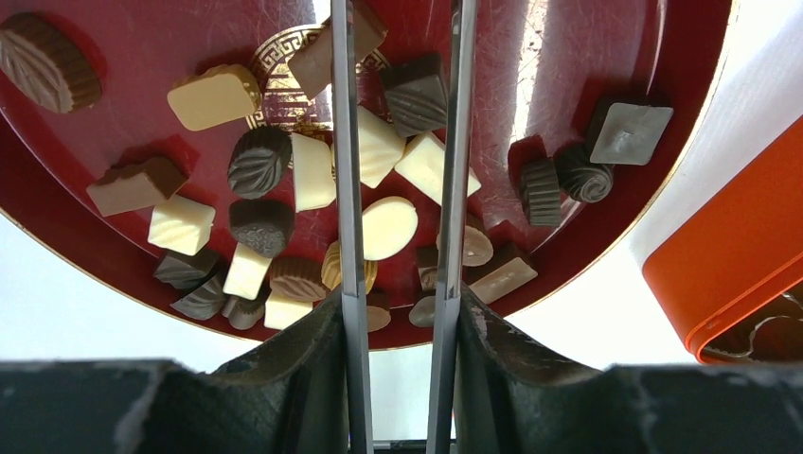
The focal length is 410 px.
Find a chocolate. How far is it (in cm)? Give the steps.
Location: (263, 148)
Edge pixels: (247, 198), (271, 127)
Apparent size = √((271 - 247)² + (198 - 127)²) = 75 px
Physical size ≈ 3.4 cm
Distance from the camera = focal length × physical size / apparent size = 410 × 3.4 / 75 = 18.6 cm
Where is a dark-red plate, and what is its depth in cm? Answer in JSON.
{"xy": [567, 52], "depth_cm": 16.1}
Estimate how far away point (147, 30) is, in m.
0.153
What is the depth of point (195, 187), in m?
0.201
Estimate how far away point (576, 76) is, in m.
0.167
